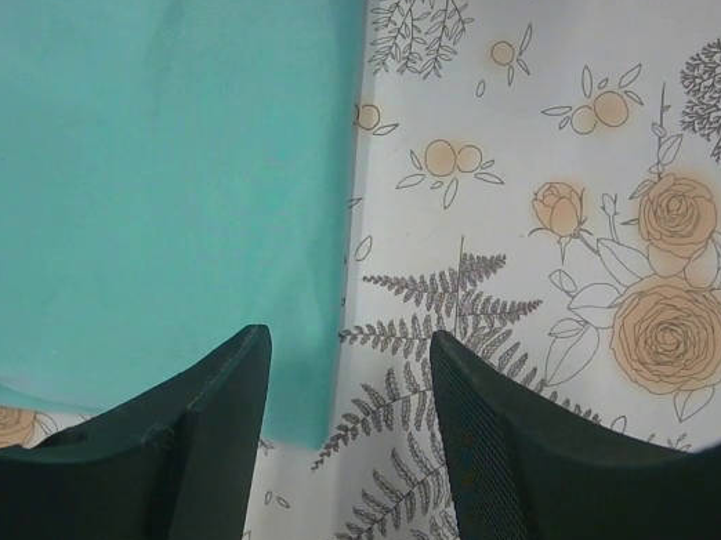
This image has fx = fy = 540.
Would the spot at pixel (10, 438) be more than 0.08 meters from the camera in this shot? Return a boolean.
true
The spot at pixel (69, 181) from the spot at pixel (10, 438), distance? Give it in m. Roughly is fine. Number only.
0.10
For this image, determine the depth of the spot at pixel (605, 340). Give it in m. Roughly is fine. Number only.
0.18
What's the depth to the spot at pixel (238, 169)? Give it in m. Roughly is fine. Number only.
0.19
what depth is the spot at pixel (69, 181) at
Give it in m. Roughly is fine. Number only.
0.20
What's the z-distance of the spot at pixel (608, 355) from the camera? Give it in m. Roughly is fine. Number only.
0.18
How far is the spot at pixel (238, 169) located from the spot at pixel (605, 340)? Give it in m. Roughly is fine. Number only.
0.14
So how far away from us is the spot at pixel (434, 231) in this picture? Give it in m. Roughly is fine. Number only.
0.19
